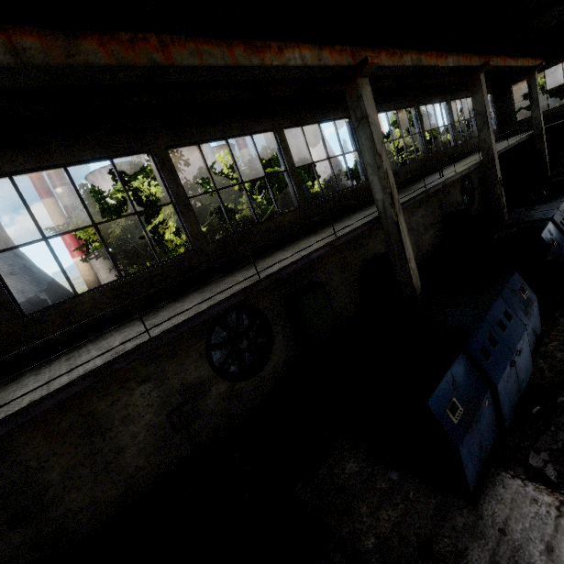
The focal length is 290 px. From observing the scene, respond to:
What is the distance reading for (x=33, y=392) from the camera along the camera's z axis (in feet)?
13.8

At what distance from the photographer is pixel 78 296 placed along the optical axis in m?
6.31

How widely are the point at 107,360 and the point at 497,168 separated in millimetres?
16599

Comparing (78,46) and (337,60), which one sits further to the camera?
(337,60)

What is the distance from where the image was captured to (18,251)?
203 feet

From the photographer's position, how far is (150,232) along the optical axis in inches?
521

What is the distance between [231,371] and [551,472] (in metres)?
7.27

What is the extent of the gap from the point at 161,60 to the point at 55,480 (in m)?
7.94

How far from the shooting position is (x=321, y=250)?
23.7 feet

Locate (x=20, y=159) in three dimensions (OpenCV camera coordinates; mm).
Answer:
(-5041, -2378, 5748)

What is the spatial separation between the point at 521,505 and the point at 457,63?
44.6 feet

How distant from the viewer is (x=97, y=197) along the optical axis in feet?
42.8

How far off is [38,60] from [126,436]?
6.95 m

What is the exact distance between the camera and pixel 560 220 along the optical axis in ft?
32.2

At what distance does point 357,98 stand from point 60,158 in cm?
700

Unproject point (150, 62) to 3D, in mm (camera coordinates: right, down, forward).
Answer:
(-1927, -3239, 4352)

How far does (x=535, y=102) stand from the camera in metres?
18.3

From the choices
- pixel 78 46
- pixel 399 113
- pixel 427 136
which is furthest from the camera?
pixel 399 113

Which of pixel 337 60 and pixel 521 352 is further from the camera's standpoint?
pixel 337 60

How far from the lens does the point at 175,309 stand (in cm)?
615

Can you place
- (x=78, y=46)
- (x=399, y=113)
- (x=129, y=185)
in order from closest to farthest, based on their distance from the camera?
(x=78, y=46) < (x=129, y=185) < (x=399, y=113)

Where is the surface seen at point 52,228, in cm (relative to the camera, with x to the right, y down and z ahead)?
(-1054, -246, 1370)

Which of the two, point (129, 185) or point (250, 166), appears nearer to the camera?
point (129, 185)
